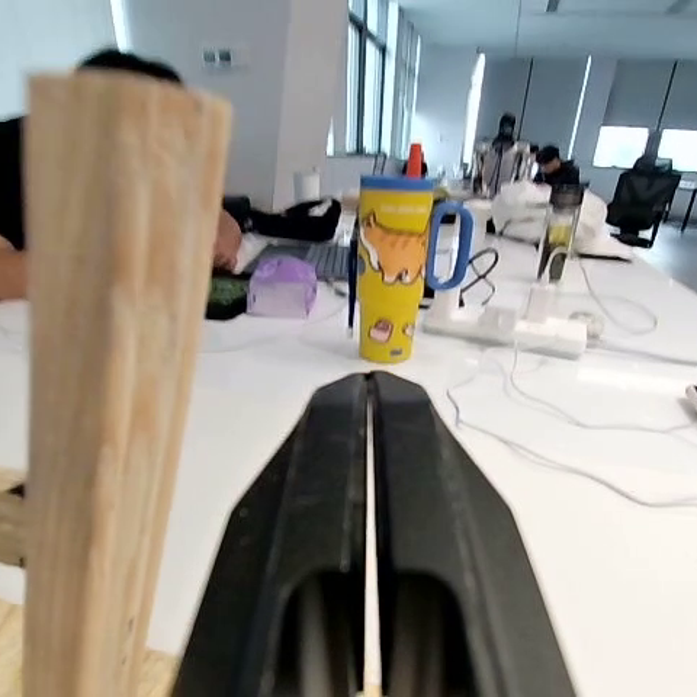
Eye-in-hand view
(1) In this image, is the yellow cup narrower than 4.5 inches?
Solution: yep
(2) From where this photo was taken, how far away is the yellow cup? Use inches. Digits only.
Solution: 19.5
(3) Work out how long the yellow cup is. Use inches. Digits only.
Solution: 8.1
